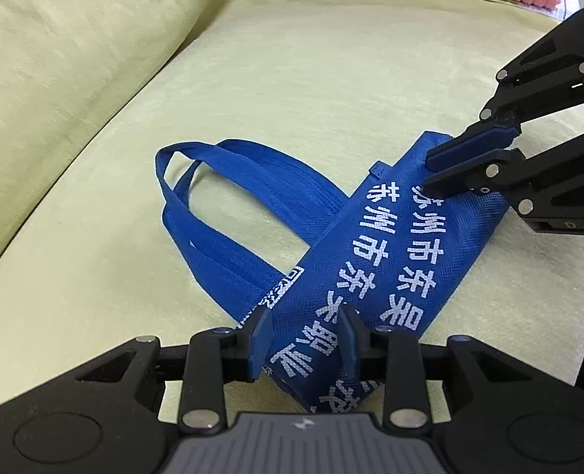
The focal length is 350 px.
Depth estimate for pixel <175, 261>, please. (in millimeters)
approx. 255 mm
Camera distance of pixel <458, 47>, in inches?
approx. 11.9 in
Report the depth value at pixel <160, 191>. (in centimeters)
approx. 30.5 cm
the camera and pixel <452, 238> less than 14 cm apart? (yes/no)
no
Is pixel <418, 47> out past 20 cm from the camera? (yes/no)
yes
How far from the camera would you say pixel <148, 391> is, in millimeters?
approx. 77 mm
